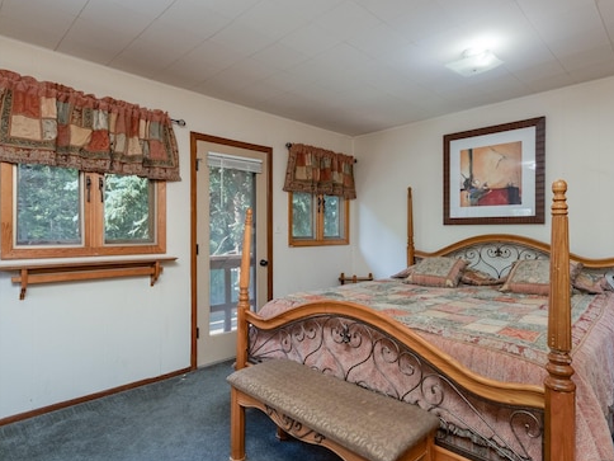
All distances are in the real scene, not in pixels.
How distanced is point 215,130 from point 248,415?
2.52m

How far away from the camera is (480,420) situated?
1.38 m

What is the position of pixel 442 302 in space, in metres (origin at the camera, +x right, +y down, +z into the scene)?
(0.95, 0.51, 2.50)

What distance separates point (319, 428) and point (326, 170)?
339 centimetres

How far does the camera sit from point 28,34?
261 centimetres

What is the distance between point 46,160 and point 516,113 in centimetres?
388

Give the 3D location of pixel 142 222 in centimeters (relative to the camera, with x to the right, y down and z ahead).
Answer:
(-135, -6, 322)

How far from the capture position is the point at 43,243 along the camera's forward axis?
2760 millimetres

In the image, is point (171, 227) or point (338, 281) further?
point (338, 281)

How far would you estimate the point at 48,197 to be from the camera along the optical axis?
2.79 m

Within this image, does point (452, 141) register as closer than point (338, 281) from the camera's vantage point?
Yes

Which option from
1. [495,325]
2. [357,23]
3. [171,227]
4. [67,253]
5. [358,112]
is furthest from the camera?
[358,112]

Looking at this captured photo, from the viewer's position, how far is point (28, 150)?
2608 mm

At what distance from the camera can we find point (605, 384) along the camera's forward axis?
150 cm

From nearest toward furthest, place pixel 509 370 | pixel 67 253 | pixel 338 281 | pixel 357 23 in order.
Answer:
pixel 509 370 → pixel 357 23 → pixel 67 253 → pixel 338 281

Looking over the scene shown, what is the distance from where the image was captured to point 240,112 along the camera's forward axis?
12.6 ft

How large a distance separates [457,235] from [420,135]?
1.24 metres

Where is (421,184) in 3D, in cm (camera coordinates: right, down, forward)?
(133, -52, 419)

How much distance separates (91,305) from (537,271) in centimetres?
349

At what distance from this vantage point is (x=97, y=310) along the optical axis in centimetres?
294

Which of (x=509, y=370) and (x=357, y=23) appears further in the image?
(x=357, y=23)

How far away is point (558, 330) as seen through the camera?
1.15m

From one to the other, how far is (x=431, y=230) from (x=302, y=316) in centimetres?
248
